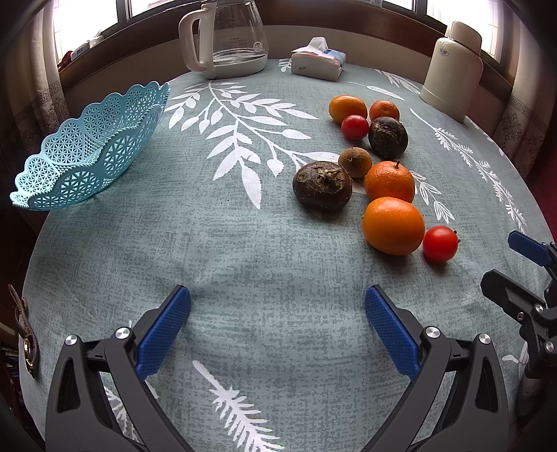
Query: If the image were mistakenly rotated 180 degrees, which side of centre would the red tomato at x=439, y=243 land on, right or left?
Result: left
Query: If I put my fingers on the right side of the dark brown round fruit at x=322, y=184, from the camera's view, are they between the dark brown round fruit at x=322, y=184 and the red tomato at x=439, y=243?
Result: yes
